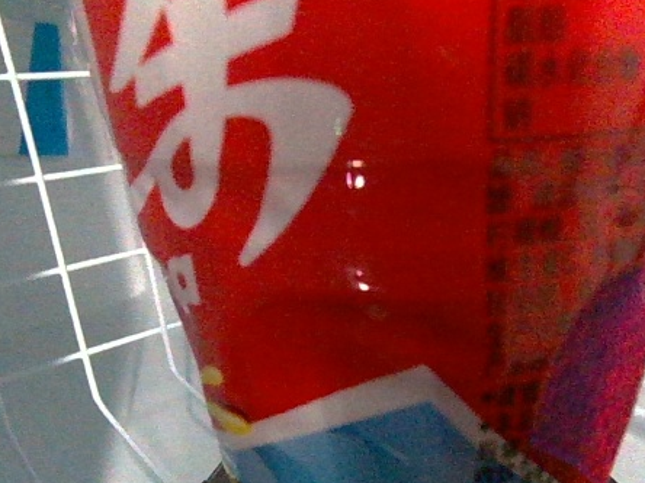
1. If I'm looking through this camera, how far away is the point at (532,147)? (Unit: millimetres) Roughly is fine. Format: JSON
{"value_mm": 50}
2. If I'm looking through this camera, how far away is the point at (504,222)? (Unit: millimetres) Roughly is fine. Format: JSON
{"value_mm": 52}
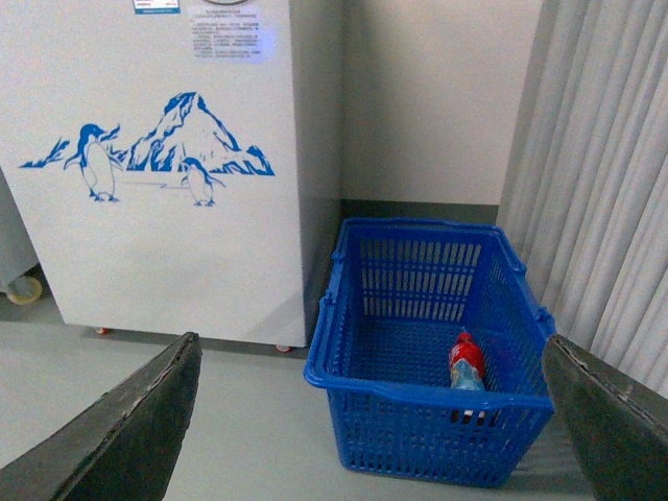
3. If I'm looking through this camera, how far away is the curtain at (605,188)? (Unit: millimetres) Roughly is fine. Format: JSON
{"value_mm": 602}
4. If I'm looking through this camera, how far away is the drink at (467,365)? (Unit: millimetres) Roughly is fine. Format: JSON
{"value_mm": 732}
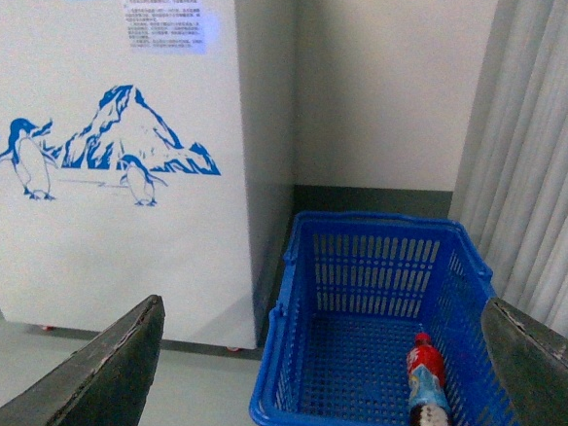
5. If I'm looking through this camera, how far away is the pale curtain at (541,131)? (Unit: millimetres) Roughly is fine. Format: JSON
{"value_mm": 605}
6. If I'm looking through this camera, how far away is the point at (242,262)? (Unit: millimetres) Roughly is fine. Format: JSON
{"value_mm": 622}
